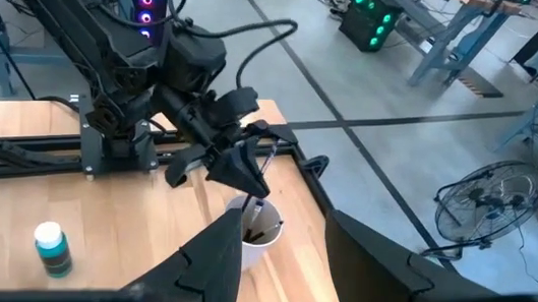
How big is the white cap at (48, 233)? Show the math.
Real size ~ 3.2 cm
Edges: (48, 222), (48, 248)
Size in the image = 248 - 222 = 26 px
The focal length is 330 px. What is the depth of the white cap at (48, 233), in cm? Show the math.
Distance from the camera = focal length * real size / size in the image = 330 * 3.2 / 26 = 40.6 cm
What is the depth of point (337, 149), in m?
2.20
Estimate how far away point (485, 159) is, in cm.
265.6
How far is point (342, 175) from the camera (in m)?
2.04
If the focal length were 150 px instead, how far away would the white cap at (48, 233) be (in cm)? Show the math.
Distance from the camera = focal length * real size / size in the image = 150 * 3.2 / 26 = 18.5 cm
